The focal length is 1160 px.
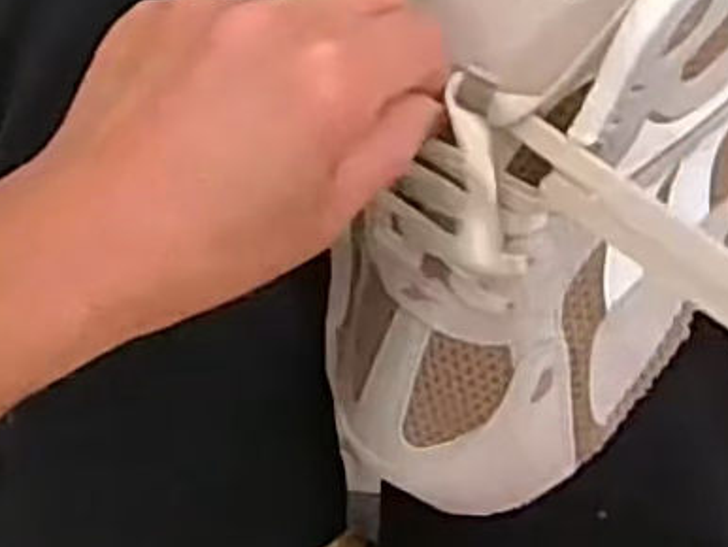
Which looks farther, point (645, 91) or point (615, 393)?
point (615, 393)

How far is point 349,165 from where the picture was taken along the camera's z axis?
282 millimetres

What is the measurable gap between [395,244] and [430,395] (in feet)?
0.16

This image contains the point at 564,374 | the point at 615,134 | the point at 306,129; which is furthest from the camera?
the point at 564,374

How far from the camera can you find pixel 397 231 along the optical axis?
1.151 ft

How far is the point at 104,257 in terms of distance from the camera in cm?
25.4

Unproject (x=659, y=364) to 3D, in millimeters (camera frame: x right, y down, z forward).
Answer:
(90, 28, 357)

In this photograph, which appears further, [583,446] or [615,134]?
[583,446]

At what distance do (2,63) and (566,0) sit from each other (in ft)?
0.53

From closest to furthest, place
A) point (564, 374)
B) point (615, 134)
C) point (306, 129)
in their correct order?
1. point (306, 129)
2. point (615, 134)
3. point (564, 374)

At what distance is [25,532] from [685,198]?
0.23 m

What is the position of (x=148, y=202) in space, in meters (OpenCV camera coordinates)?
(-0.047, -0.015, 0.253)

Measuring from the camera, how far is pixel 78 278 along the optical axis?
254 mm

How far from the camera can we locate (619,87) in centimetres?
28.0

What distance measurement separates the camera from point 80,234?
0.836ft

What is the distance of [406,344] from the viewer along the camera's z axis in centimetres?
35.8

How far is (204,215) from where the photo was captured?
257mm

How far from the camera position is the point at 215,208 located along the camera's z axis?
258 millimetres

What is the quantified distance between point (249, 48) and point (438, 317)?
115 mm

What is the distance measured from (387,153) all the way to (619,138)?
0.195ft

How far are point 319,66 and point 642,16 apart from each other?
75mm

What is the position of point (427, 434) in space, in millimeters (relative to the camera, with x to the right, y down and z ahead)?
(20, 51, 362)

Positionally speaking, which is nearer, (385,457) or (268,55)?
(268,55)
